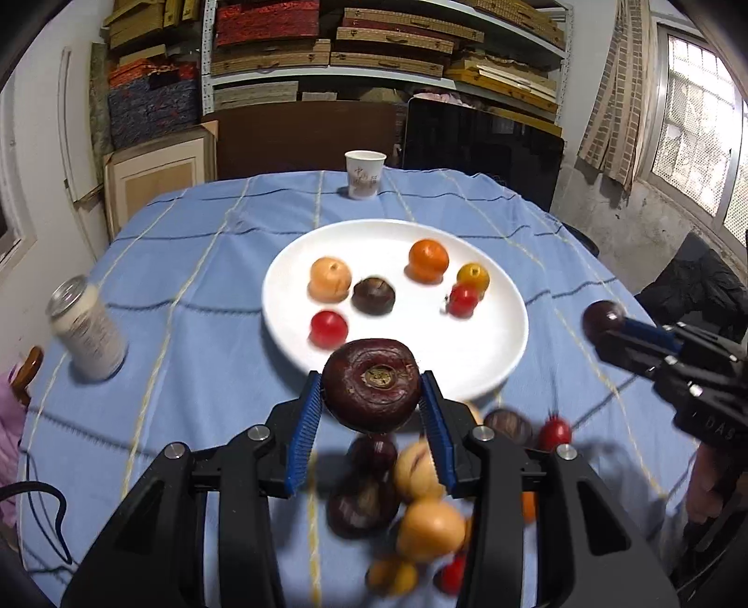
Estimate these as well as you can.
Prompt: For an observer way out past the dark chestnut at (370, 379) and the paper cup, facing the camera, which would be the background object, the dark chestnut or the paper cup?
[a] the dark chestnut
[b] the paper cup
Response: a

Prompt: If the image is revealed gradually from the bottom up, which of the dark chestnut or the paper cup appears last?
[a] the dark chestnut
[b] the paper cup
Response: b

